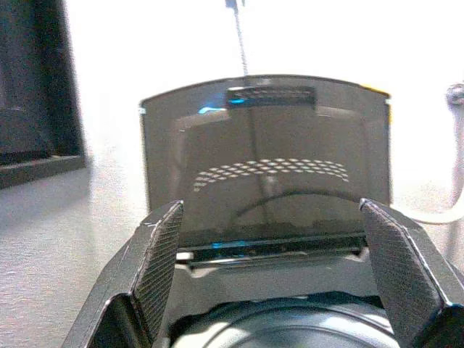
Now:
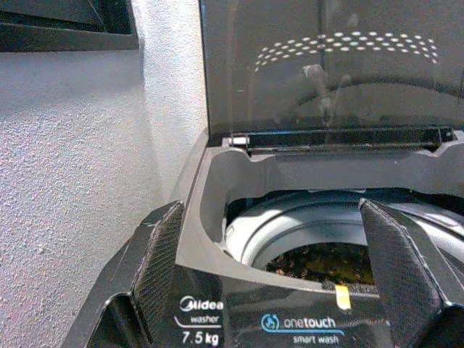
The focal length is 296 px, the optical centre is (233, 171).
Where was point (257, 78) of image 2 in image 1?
[198, 197]
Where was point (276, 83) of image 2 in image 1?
[216, 200]
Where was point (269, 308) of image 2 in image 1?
out of view
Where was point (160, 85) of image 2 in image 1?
[107, 197]
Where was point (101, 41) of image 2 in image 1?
[47, 168]
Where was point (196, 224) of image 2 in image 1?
out of view
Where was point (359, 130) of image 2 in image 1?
[293, 239]
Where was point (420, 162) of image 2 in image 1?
[349, 267]
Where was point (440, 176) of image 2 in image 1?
[368, 278]
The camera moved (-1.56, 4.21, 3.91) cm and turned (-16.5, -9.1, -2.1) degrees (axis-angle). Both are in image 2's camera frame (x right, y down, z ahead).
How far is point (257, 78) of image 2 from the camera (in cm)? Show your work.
Match in image 1: (198, 197)
Lens distortion: small
Without the rotation = (198, 197) rotated by (16.5, 9.1, 2.1) degrees = (246, 110)
Shift in y = 110 − 78 = 32 px
Pixels from centre = 110 − 171 = -61 px
Depth = (focal length × move down − pixels from centre × move ahead) ÷ shift = (296 × 4.21 − (-61) × 3.91) ÷ 32 = (1246.16 − (-238.51)) ÷ 32 = 1484.67 ÷ 32 = 46.4 cm
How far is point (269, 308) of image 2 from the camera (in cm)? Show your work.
Match in image 1: out of view, so can't triangulate
Depth ≈ 21.3 cm
